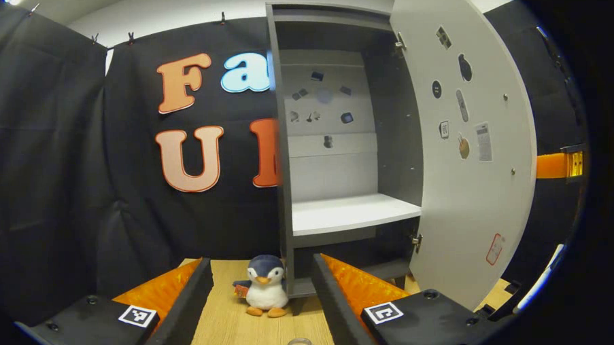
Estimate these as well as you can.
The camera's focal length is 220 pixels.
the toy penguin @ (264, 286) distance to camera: 51.3cm
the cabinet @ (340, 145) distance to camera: 74.9cm
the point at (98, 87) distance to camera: 61.7cm
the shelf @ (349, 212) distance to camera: 56.1cm
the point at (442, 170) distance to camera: 43.6cm
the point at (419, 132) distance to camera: 51.8cm
